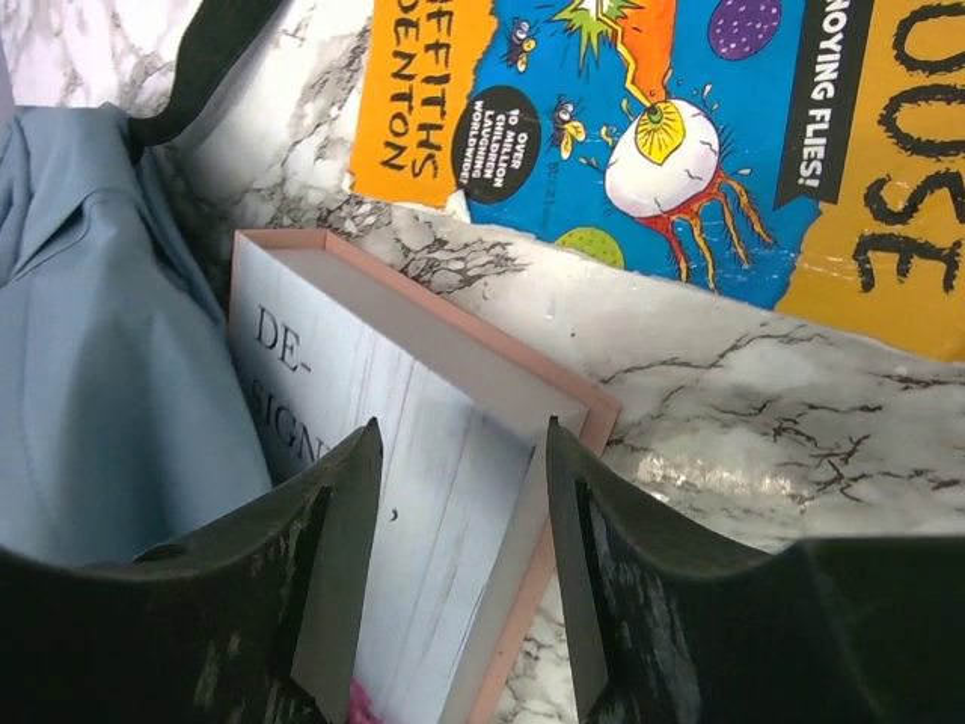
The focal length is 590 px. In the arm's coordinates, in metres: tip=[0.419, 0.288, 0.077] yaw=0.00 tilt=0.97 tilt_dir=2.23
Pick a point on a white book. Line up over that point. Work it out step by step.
White book: at (377, 376)
Going straight down, the gripper lands at: (492, 433)
Error right in the image ≈ -0.045 m
Error up in the image ≈ 0.011 m
Image right, in the arm's axes = (cos(yaw), sin(yaw)) = (cos(0.00), sin(0.00)) = (1.000, 0.000)
Image up, in the arm's axes = (-sin(yaw), cos(yaw)) = (0.000, 1.000)
Move = error right × image right + error up × image up = -0.045 × (1.000, 0.000) + 0.011 × (0.000, 1.000) = (-0.045, 0.011) m
Goal = tip + move = (0.419, 0.288) + (-0.045, 0.011) = (0.374, 0.299) m
Distance to move = √((-0.045)² + 0.011²) = 0.046 m
Already lined up (within 0.02 m)? 0.046 ≥ 0.02, so no
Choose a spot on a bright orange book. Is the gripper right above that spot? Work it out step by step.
Bright orange book: at (634, 136)
Going straight down, the gripper lands at: (492, 433)
Error right in the image ≈ 0.030 m
Error up in the image ≈ 0.074 m
Image right, in the arm's axes = (cos(yaw), sin(yaw)) = (cos(0.00), sin(0.00)) = (1.000, 0.000)
Image up, in the arm's axes = (-sin(yaw), cos(yaw)) = (0.000, 1.000)
Move = error right × image right + error up × image up = 0.030 × (1.000, 0.000) + 0.074 × (0.000, 1.000) = (0.030, 0.074) m
Goal = tip + move = (0.419, 0.288) + (0.030, 0.074) = (0.449, 0.362) m
Distance to move = √(0.030² + 0.074²) = 0.080 m
Lined up (within 0.02 m)? 0.080 ≥ 0.02, so no
